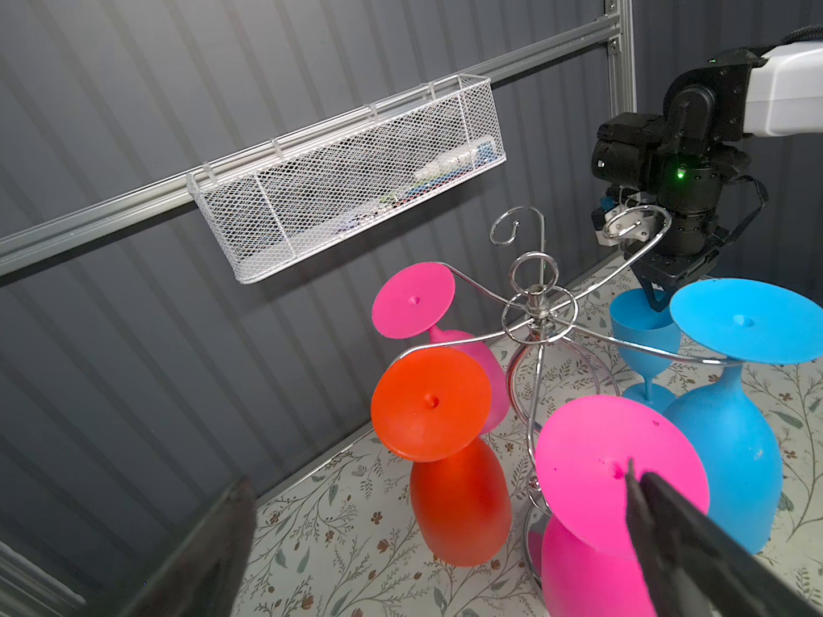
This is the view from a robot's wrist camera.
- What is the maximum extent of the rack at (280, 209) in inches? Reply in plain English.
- The span of the rack at (280, 209) along its longest direction is 15.1 in.
